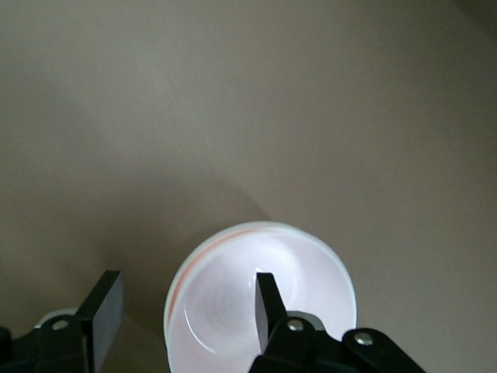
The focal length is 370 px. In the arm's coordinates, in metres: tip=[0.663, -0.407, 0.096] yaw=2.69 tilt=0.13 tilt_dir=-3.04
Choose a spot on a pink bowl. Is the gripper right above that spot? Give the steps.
Pink bowl: at (303, 284)
Going straight down, the gripper lands at: (182, 235)
Gap right in the picture ≈ 0.084 m
Gap up in the picture ≈ -0.033 m
Picture right, in the arm's axes = (cos(yaw), sin(yaw)) = (cos(2.69), sin(2.69)) = (-0.900, 0.436)
Picture up, in the arm's axes = (-sin(yaw), cos(yaw)) = (-0.436, -0.900)
Move = gap right · picture right + gap up · picture up = 0.084 · (-0.900, 0.436) + (-0.033) · (-0.436, -0.900) = (-0.061, 0.066) m
Goal = tip + move = (0.663, -0.407) + (-0.061, 0.066) = (0.602, -0.341) m
Distance to move = √((-0.061)² + 0.066²) = 0.090 m
Lined up (within 0.02 m)? 0.090 ≥ 0.02, so no
